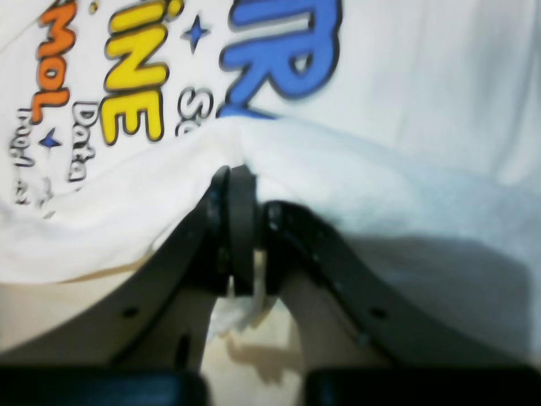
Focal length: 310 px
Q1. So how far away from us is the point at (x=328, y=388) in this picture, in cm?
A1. Around 3.8 cm.

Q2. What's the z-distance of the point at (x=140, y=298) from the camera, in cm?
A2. Around 6.3 cm.

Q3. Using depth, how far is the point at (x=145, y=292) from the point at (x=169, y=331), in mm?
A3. Around 10 mm.

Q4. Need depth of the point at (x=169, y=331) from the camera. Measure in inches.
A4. Around 2.5 in.

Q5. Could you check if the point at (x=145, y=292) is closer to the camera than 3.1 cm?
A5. No.

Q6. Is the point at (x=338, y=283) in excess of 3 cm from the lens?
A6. Yes.

